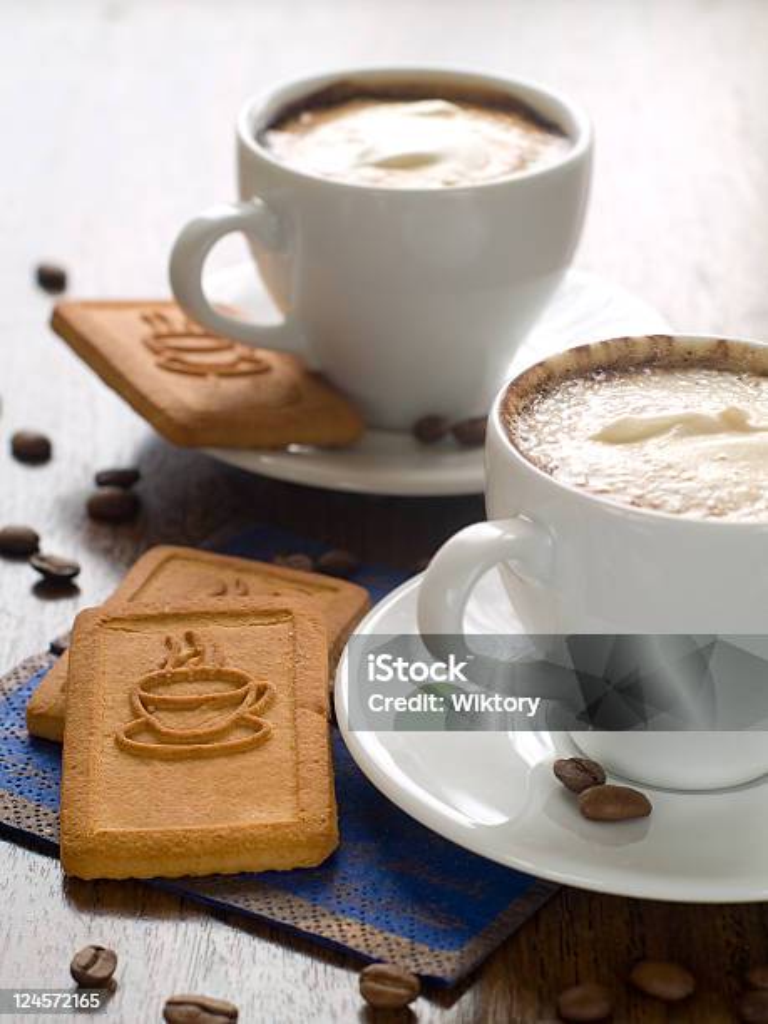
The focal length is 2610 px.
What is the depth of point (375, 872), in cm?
51.0
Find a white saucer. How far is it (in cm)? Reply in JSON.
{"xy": [400, 450], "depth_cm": 65.7}
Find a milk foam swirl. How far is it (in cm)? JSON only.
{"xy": [414, 143], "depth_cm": 65.6}
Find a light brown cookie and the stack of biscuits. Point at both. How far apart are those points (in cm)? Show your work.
Light brown cookie: pixel (198, 586), depth ≈ 58.5 cm
Stack of biscuits: pixel (198, 718), depth ≈ 52.6 cm
Offset across the image ≈ 2.5 cm
Depth offset = 58.5 − 52.6 = 5.9 cm
Total distance = √(offset across the image² + depth offset²) = √(2.5² + 5.9²) = 6.4 cm
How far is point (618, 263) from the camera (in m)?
0.77
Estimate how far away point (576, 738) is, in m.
0.53
